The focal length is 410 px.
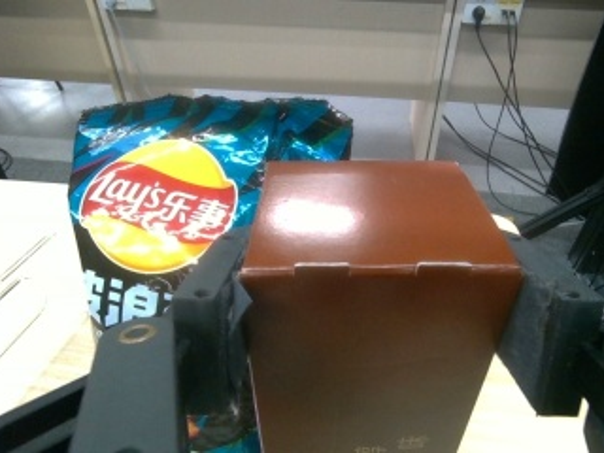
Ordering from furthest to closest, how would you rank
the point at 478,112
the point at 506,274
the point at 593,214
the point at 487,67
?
1. the point at 478,112
2. the point at 487,67
3. the point at 593,214
4. the point at 506,274

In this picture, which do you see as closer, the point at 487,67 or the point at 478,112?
the point at 487,67

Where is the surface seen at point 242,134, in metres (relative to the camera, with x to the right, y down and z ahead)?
(-0.024, -0.038, 0.173)

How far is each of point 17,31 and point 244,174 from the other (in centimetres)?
175.0

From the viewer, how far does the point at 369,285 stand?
0.077m

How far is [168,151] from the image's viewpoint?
17.5cm

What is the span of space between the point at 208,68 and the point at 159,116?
141.3cm

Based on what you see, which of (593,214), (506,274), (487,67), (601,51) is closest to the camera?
(506,274)

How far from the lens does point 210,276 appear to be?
8.0cm

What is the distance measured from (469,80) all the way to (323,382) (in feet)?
4.945

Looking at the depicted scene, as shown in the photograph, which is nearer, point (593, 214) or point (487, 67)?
point (593, 214)

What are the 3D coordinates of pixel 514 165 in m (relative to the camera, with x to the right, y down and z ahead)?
(0.917, -0.265, 1.713)

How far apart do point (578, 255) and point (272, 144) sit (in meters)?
1.317

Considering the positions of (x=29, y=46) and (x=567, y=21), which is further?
(x=29, y=46)

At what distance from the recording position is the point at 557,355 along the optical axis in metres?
0.070

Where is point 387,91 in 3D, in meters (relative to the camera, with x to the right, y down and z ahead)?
(0.311, -0.487, 1.463)

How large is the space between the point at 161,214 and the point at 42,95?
8.653 feet

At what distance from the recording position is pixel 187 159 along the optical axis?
172 mm

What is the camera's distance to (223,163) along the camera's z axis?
171mm

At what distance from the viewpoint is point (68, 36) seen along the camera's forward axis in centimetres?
146.0

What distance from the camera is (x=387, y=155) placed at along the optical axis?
71.19 inches

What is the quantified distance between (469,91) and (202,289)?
153.8 cm

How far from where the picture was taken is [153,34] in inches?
55.90
